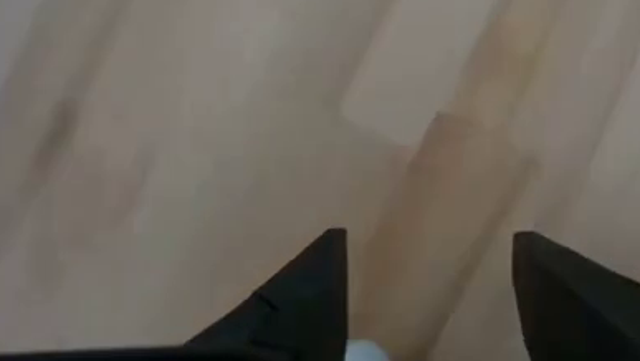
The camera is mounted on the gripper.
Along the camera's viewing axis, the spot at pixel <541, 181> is 116 mm out.
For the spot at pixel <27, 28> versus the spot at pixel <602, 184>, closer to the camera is the spot at pixel <602, 184>.
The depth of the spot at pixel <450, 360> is 120 mm.
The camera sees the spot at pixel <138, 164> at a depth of 146 mm.
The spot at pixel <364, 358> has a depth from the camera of 126 mm.
